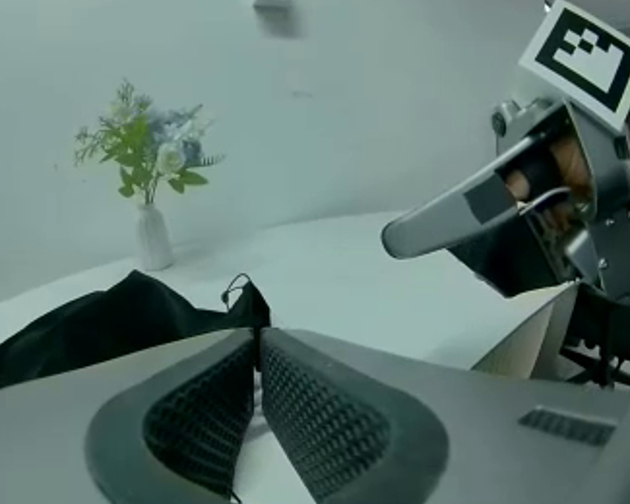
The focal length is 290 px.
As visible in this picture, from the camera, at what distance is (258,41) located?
22.59 inches

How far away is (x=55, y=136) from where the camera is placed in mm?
419

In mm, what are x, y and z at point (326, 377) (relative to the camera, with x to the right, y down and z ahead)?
(4, 36, 85)

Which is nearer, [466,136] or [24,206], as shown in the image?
[24,206]

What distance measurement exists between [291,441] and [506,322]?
1.128 feet

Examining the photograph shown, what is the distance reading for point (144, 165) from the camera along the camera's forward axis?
385 millimetres

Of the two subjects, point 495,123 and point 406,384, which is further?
point 495,123

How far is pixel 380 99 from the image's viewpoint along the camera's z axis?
0.801 metres

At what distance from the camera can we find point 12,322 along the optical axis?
12.74 inches

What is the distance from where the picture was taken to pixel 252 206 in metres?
0.698

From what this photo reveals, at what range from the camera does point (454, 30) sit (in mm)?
892

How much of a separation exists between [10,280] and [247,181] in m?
0.610

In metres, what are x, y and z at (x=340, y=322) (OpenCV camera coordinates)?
(0.032, 0.088, 0.376)

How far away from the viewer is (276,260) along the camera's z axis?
552mm

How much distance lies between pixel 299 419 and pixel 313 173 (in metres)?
0.710

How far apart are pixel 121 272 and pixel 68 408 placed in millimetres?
555

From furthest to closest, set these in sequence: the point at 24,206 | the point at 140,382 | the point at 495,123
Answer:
the point at 24,206
the point at 495,123
the point at 140,382

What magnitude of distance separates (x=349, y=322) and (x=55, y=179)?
62.2 centimetres

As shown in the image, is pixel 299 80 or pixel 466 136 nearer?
pixel 299 80

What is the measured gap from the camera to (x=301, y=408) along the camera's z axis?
9.4 centimetres

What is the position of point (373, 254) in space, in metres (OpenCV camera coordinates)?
(0.109, 0.007, 0.559)

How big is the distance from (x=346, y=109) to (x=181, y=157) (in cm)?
55.1

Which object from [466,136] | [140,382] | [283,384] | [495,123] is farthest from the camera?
[466,136]
